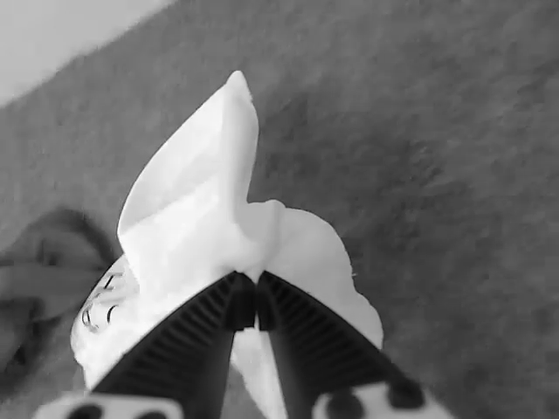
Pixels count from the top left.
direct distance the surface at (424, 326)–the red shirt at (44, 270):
12 in.
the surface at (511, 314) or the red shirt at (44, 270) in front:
The surface at (511, 314).
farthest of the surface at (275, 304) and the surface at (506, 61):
The surface at (506, 61).
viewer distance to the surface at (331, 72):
14 in.
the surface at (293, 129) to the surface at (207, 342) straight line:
11 in.
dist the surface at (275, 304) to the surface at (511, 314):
9 in.
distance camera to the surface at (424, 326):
11 in.
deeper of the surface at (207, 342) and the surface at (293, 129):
The surface at (293, 129).
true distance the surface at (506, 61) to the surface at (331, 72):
6 in.
